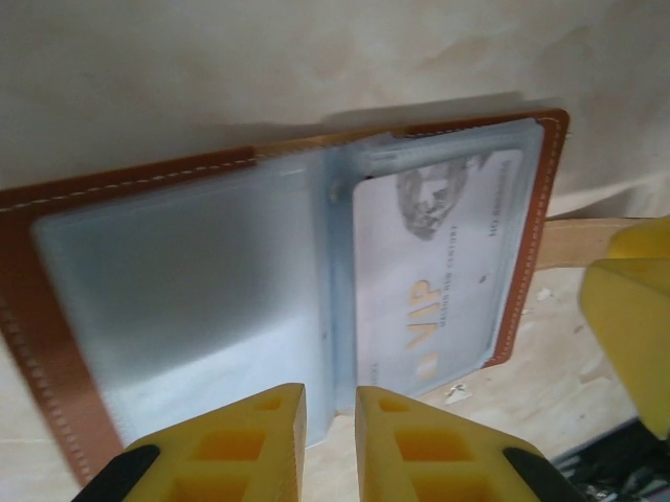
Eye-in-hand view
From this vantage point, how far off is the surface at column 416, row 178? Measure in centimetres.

10.7 centimetres

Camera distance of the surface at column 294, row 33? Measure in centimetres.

9.2 centimetres

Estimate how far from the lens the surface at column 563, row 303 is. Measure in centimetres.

18.4 centimetres

